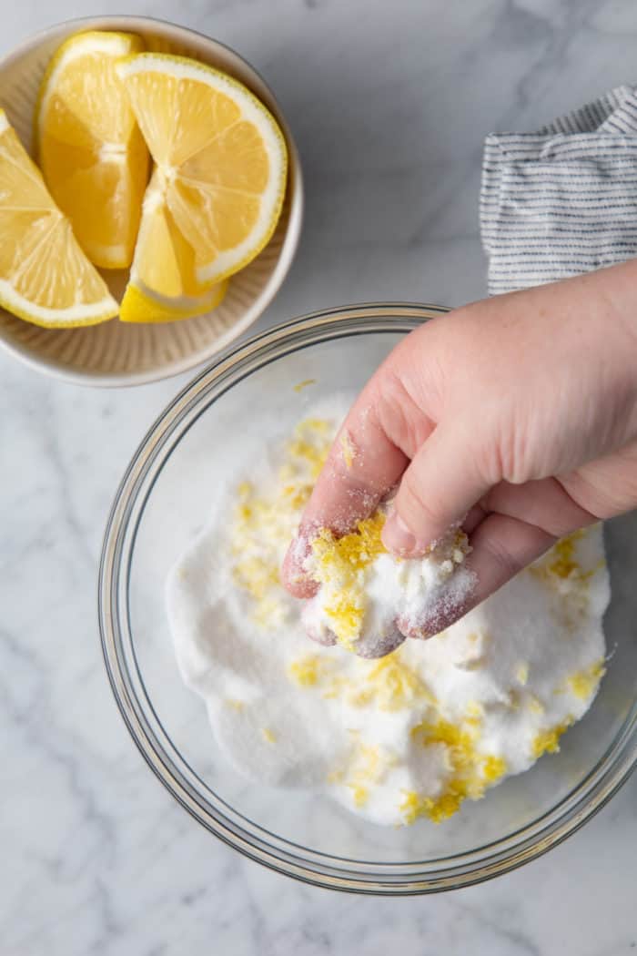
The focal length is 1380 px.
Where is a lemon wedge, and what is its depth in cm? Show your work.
Location: (203, 173)
Opposite edges: (195, 60), (205, 291)
Size in the image = √((205 - 195)² + (291 - 60)²) = 231 px
Physical size ≈ 7.5 cm
Distance from the camera = focal length × physical size / size in the image = 1380 × 7.5 / 231 = 44.8 cm
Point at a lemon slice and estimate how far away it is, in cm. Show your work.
Location: (93, 146)
Opposite edges: (81, 35), (108, 268)
Size in the image = √((108 - 81)² + (268 - 35)²) = 235 px
Physical size ≈ 7.7 cm
Distance from the camera = focal length × physical size / size in the image = 1380 × 7.7 / 235 = 45.2 cm
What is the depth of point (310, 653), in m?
0.468
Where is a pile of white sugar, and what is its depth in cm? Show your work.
Location: (397, 695)
Opposite edges: (167, 592), (580, 714)
Size in the image = √((580 - 167)² + (714 - 592)²) = 431 px
Physical size ≈ 14.6 cm
Distance from the camera = focal length × physical size / size in the image = 1380 × 14.6 / 431 = 46.7 cm
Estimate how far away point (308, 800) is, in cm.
48.6
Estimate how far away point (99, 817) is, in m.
0.494
